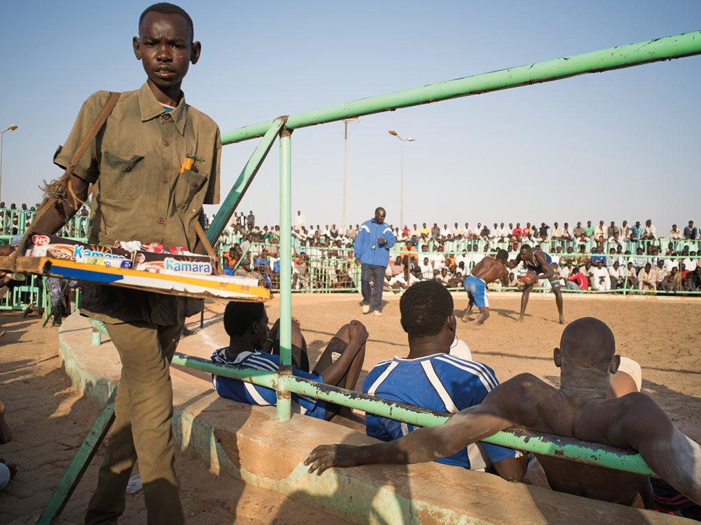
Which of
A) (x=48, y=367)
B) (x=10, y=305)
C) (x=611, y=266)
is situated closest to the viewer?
(x=48, y=367)

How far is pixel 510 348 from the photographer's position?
777 cm

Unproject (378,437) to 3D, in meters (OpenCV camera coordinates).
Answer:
(0.13, 0.83, 2.67)

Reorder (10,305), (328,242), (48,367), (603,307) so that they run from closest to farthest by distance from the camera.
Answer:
1. (48,367)
2. (10,305)
3. (603,307)
4. (328,242)

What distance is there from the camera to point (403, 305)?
2.82m

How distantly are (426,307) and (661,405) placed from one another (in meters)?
2.98

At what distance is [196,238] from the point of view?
7.40 feet

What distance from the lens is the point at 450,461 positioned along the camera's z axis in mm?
2386

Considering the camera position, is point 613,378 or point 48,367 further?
point 48,367

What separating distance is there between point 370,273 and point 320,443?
964 centimetres

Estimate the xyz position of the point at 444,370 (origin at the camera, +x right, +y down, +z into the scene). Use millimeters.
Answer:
(414, 476, 2482)

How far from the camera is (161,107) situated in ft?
6.94

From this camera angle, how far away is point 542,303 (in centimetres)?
1508

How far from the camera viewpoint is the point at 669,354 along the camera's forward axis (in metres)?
7.28

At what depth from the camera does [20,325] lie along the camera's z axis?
955 centimetres

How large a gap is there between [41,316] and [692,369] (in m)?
11.0

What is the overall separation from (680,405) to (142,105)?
463cm

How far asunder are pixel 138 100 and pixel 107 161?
0.28 meters

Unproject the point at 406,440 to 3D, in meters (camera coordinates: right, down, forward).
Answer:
(0.22, 0.69, 2.18)

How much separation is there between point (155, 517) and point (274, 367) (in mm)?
1208

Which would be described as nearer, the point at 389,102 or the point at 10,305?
the point at 389,102

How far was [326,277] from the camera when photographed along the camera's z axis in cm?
1958

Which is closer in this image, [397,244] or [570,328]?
[570,328]
